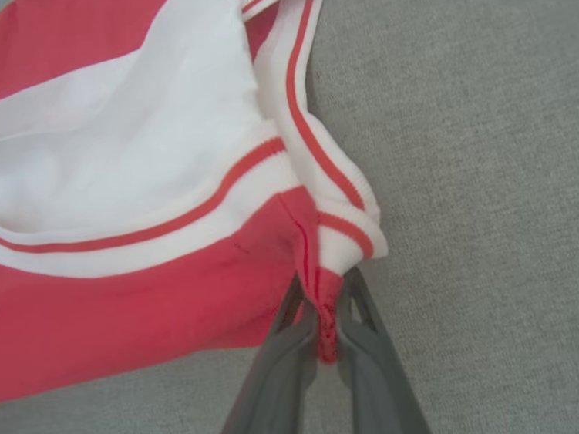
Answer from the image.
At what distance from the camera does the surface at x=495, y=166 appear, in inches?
5.7 inches.
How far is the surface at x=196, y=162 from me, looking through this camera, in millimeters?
171 millimeters.
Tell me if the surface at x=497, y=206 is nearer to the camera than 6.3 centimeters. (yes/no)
No.
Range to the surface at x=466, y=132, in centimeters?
15.3 centimeters.
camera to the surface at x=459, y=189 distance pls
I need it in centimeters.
14.8 centimeters.
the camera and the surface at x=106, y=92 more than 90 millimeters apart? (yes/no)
Yes.
